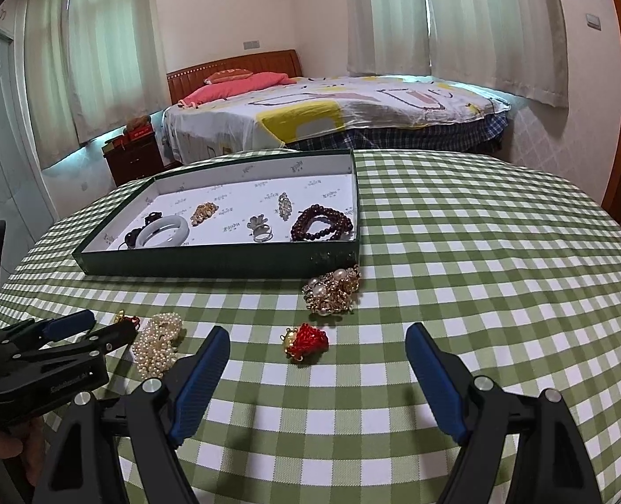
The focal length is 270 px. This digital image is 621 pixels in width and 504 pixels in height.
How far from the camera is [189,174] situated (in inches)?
15.20

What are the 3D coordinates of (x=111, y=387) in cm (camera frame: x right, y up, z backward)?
(-14.6, -9.7, -13.9)

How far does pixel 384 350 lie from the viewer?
0.495ft

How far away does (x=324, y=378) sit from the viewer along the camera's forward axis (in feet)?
0.464

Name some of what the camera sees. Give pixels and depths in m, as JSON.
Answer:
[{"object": "round table", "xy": [502, 288], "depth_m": 0.171}, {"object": "bed", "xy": [347, 111], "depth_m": 0.613}, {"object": "nightstand", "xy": [135, 156], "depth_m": 1.724}]

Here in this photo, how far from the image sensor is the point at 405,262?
209 mm

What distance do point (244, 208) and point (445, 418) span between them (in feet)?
0.969

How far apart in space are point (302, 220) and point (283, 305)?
9.7 cm

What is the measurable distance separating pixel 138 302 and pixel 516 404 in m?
0.270

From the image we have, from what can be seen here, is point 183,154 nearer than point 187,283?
No

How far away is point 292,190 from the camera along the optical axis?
0.336 meters

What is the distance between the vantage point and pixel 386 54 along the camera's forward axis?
1489mm

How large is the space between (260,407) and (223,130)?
74.2 cm

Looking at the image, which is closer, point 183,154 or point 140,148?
point 183,154

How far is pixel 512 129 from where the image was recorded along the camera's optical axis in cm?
111.7

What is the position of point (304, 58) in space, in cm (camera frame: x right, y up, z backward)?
(-7.5, 206.2, -232.6)

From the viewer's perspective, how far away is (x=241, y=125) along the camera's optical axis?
0.586 meters

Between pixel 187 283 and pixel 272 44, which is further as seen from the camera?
pixel 272 44
